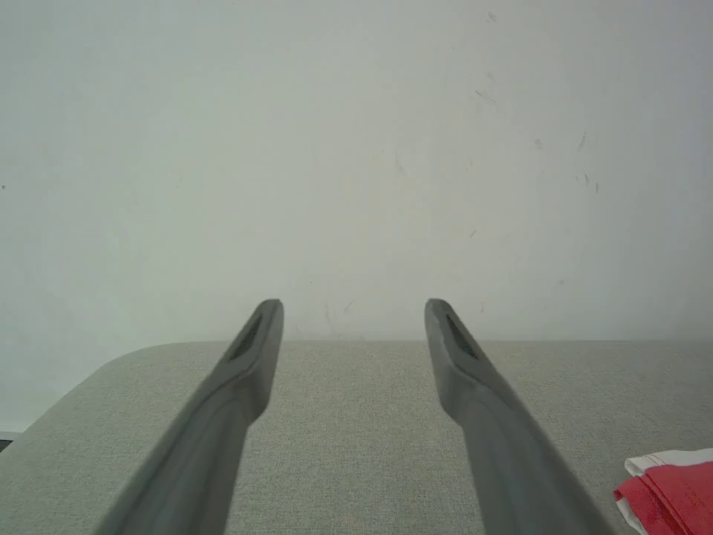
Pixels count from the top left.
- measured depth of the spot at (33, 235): 25.0 in.
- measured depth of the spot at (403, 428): 12.6 in.
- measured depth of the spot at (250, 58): 20.7 in.
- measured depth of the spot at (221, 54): 20.7 in.
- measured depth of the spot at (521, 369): 16.1 in.
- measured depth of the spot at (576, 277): 23.3 in.
